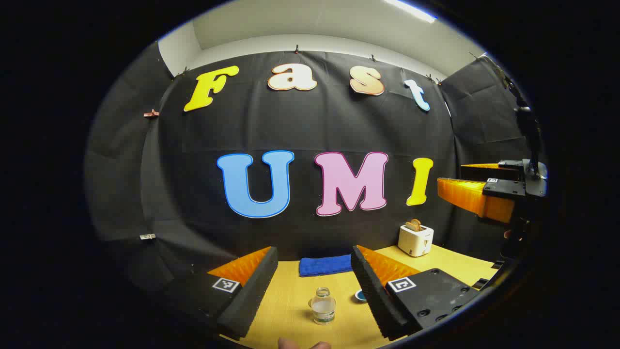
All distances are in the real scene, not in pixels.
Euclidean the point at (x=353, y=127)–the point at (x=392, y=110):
0.275 metres
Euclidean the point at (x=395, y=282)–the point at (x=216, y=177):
0.722 metres
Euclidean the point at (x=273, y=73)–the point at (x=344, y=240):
1.032 metres
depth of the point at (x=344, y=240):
0.727 metres
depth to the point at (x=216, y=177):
0.598 metres
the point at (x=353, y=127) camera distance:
0.670 metres
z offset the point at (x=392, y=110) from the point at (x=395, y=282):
0.623 metres
